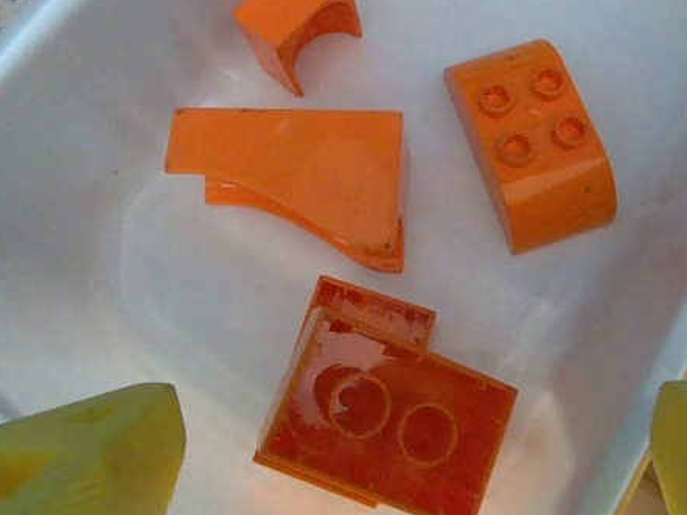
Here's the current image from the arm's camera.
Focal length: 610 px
Where is the white tray located at (78, 25) left-right relative to the gripper fingers, and how far (cm)?
8.5 cm left
How far forward of the tool tip is the white tray located at (78, 25), along the tool axis (cm)?
8.7 cm
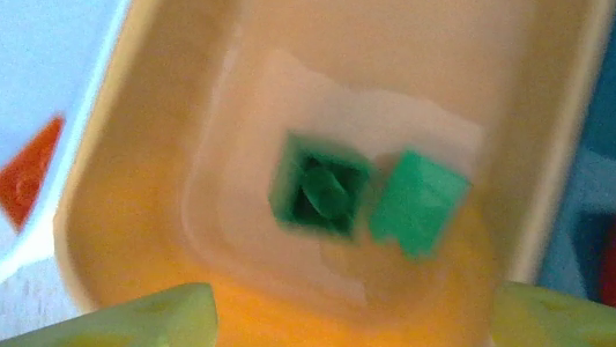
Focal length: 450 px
Where is the orange-yellow tray located at (149, 237) left-right relative to the gripper fingers, and how far (cm)?
9.0 cm left
How far forward of the tool tip is the orange-yellow tray located at (149, 237), along the tool axis (cm)?
9.2 cm
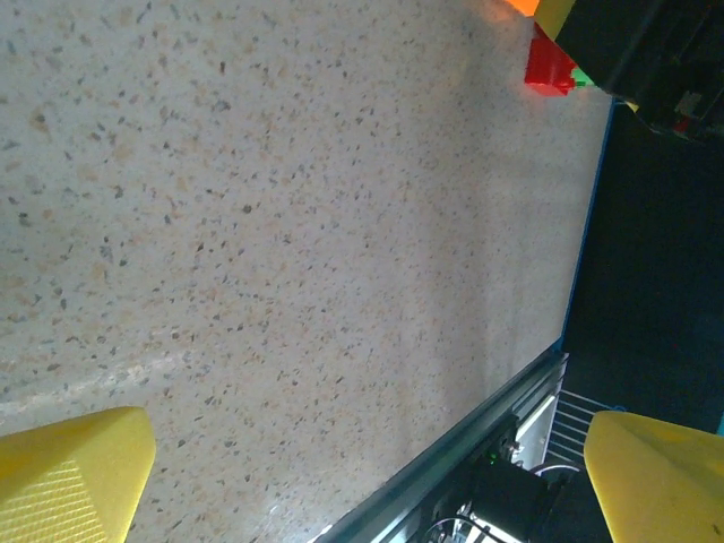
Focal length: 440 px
Where is the red lego left-right relative to the gripper fingers, and how far (cm)?
13.5 cm right
How far forward of the tool tip is the red lego, along the tool axis (cm)?
29.4 cm
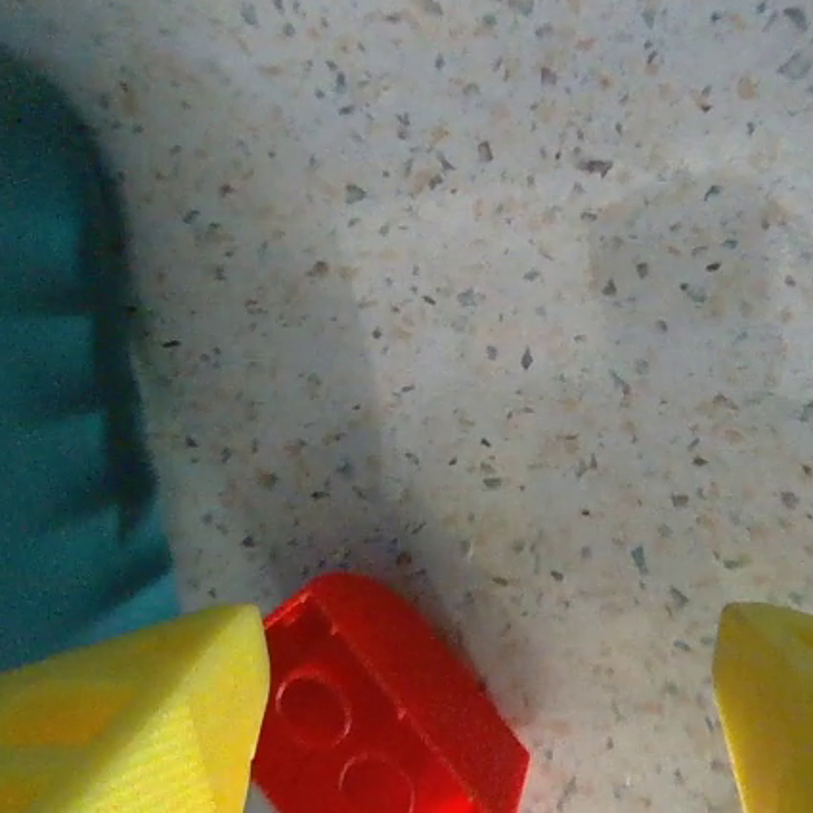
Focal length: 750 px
Where is the red lego located at (389, 706) left-right relative to the gripper fingers, and how far (cm)?
1.5 cm left
How far forward of the tool tip is the red lego located at (389, 706), along the tool axis (cm)?
1.0 cm
